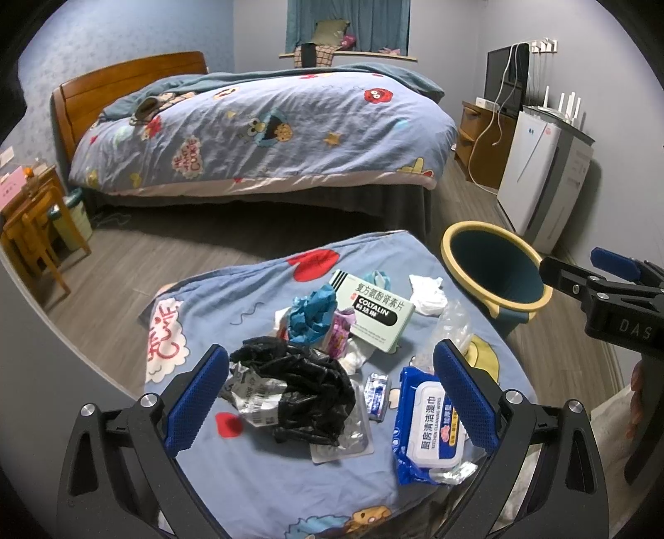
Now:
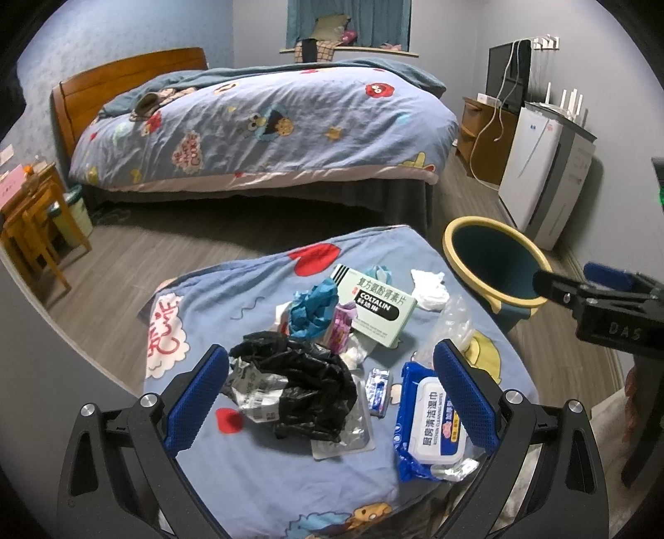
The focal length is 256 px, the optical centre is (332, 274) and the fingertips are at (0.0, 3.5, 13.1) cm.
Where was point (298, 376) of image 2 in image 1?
[297, 381]
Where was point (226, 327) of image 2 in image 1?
[225, 332]
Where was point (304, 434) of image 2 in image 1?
[303, 438]
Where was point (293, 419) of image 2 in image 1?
[292, 423]
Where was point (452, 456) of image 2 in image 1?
[450, 460]
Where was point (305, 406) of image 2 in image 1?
[304, 410]
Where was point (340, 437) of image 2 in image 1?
[338, 441]
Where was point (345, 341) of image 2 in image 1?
[344, 347]
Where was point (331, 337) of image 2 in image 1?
[330, 342]
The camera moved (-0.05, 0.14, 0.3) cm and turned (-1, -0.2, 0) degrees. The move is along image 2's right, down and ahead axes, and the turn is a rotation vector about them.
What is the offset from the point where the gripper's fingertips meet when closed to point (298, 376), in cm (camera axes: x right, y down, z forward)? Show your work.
Same point in image 1: (297, 381)
Lens distortion: small
With the camera's turn undone = (297, 381) rotated by (1, 0.2, 0) degrees = (298, 376)
Parallax in x = 298 - 298 = 0 px, too small to triangulate
Estimated depth ≈ 22.6 cm
Right of the camera ≈ -3.1 cm
Down from the camera ≈ 9.7 cm
From the fingertips = (right, down, depth) - fingertips = (-3.1, 9.7, 22.6) - (0.0, 3.5, 13.1) = (-3.1, 6.2, 9.5) cm
Would closing now pinch that exact spot? no
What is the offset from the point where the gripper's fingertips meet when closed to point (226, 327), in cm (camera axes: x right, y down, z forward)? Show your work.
Same point in image 1: (225, 332)
Lens distortion: small
With the camera's turn undone = (225, 332) rotated by (1, 0.2, 0) degrees = (226, 327)
Parallax in x = 226 - 226 = 0 px, too small to triangulate
Estimated depth ≈ 34.2 cm
Right of the camera ≈ -15.3 cm
Down from the camera ≈ 7.8 cm
From the fingertips = (right, down, depth) - fingertips = (-15.3, 7.8, 34.2) - (0.0, 3.5, 13.1) = (-15.3, 4.3, 21.1) cm
Would closing now pinch that exact spot? no
